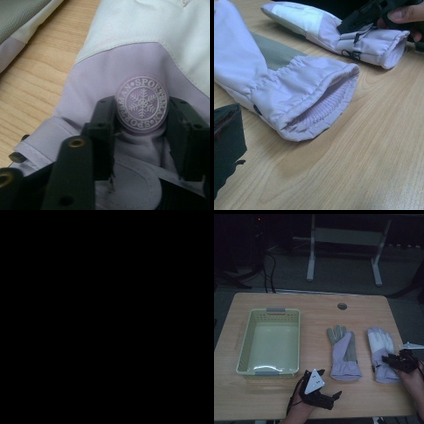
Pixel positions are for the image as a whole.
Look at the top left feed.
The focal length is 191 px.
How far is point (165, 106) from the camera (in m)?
0.088
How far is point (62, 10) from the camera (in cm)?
18.8
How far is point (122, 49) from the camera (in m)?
0.095
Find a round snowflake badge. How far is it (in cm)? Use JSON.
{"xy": [140, 104], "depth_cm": 8.9}
